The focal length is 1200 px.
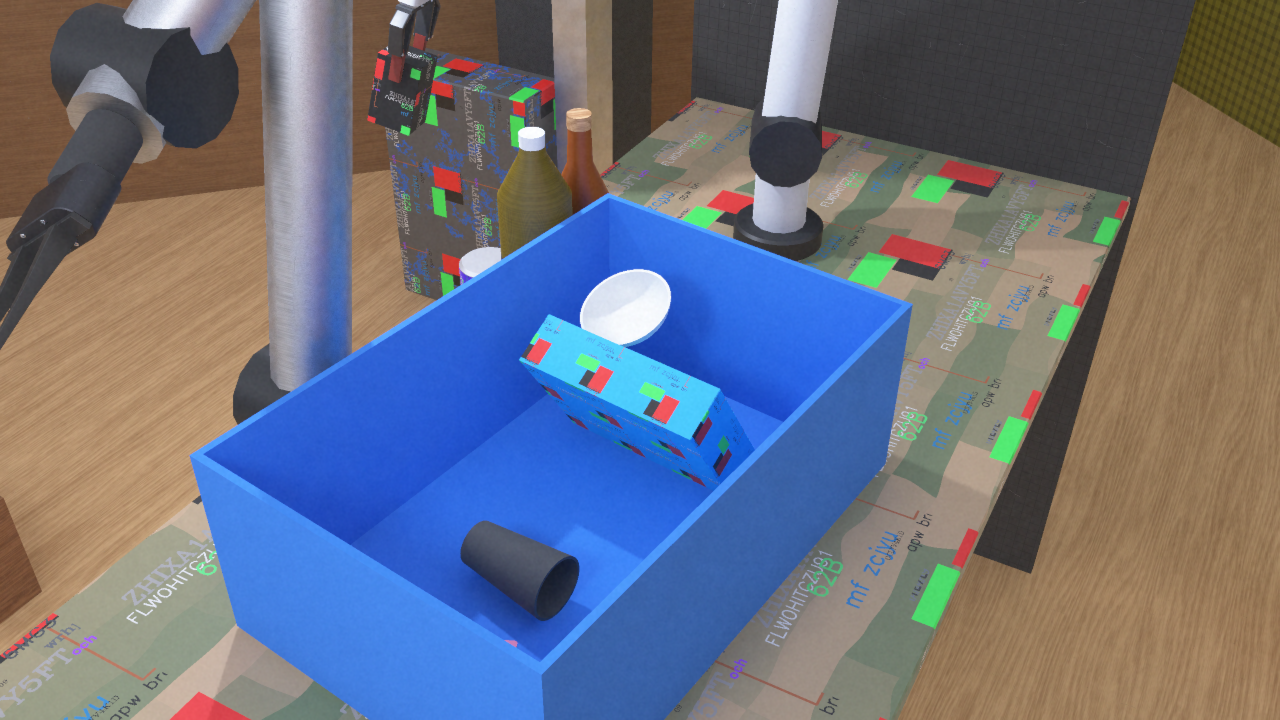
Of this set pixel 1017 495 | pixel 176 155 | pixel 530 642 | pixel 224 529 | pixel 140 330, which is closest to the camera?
pixel 224 529

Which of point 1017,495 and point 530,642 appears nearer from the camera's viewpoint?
point 530,642

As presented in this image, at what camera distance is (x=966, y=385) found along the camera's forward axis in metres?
1.51

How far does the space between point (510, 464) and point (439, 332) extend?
0.641 ft

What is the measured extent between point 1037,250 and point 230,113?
1172mm

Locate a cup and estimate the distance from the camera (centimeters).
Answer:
(521, 568), 115.6 centimeters

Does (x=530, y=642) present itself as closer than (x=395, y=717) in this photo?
No

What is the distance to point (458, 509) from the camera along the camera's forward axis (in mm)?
1309

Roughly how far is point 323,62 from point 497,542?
482 millimetres

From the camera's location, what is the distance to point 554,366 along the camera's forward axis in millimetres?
1272

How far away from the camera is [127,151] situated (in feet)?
3.37

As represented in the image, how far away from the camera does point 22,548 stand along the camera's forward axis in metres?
2.27

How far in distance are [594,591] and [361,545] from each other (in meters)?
0.26

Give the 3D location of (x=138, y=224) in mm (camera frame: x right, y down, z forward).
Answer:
(-1461, -395, 3498)

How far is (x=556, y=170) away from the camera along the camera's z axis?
1.39m

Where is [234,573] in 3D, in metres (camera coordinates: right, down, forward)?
(-0.377, 0.198, 1.116)

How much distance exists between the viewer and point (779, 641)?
3.840ft

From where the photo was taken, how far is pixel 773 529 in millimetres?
1149

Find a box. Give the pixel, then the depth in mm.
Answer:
[638,402], 1221 mm
